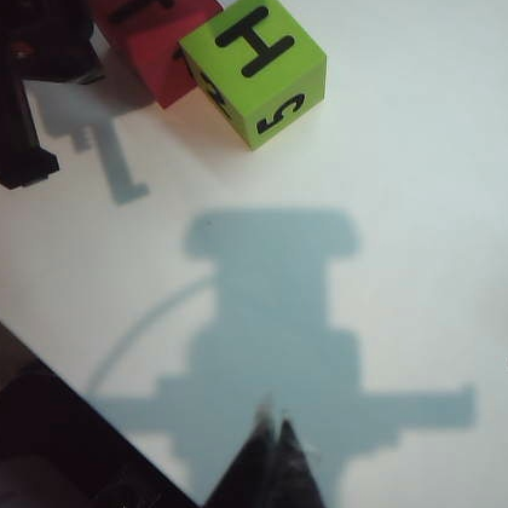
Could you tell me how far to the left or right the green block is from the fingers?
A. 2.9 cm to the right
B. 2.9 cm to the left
B.
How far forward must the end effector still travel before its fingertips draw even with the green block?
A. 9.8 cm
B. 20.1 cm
B.
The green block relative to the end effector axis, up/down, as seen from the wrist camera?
0.7 cm up.
